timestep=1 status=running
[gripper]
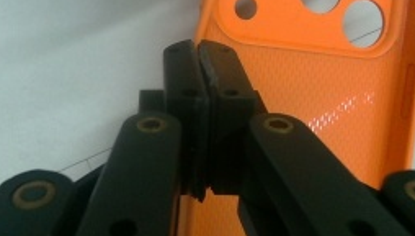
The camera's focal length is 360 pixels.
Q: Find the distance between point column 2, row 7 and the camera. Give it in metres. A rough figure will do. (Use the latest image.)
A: 0.12 m
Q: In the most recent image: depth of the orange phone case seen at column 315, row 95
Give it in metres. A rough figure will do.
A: 0.11 m
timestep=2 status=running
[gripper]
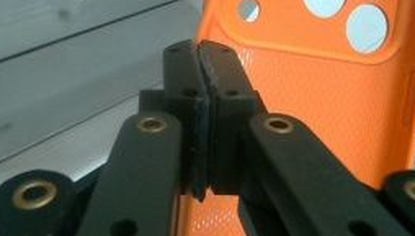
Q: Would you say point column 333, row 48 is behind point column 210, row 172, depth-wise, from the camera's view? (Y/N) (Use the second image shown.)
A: Y
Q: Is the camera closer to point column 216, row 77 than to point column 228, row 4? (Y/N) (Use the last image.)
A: Y
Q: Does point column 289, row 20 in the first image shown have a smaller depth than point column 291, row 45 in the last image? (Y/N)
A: Y
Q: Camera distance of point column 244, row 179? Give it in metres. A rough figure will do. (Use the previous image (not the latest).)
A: 0.08 m
